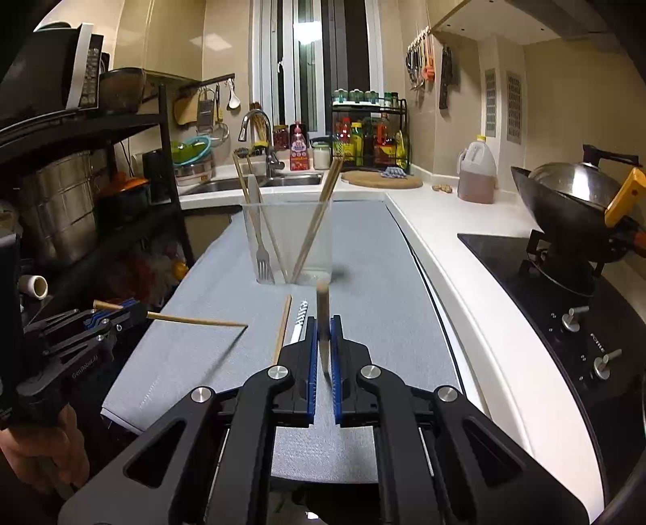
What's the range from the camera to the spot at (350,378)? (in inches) About 3.1 in
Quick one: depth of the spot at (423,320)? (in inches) About 13.5 in
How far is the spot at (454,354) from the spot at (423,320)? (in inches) About 3.0 in
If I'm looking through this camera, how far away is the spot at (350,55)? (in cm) About 106.0 cm
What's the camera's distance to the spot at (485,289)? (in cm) About 31.4 cm
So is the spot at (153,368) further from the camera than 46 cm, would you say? No
